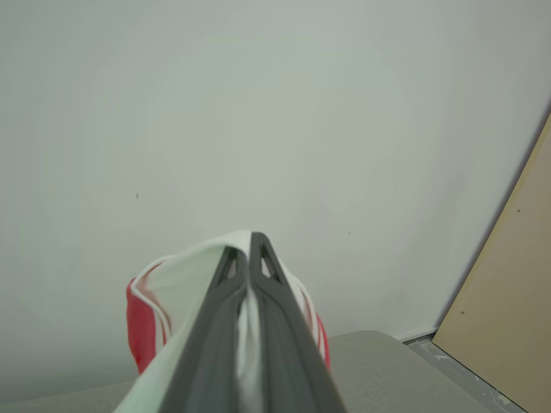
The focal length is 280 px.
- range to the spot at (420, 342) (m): 1.365
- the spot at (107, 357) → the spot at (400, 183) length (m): 0.778
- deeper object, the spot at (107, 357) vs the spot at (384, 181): spot at (384, 181)
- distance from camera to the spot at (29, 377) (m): 0.439
